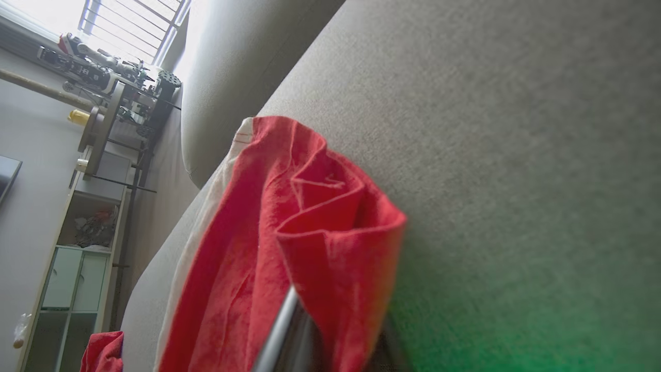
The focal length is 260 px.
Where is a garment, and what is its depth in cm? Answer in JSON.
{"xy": [101, 357], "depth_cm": 31.1}
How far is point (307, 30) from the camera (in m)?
0.33
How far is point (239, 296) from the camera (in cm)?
11.9
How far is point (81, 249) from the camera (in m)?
1.64
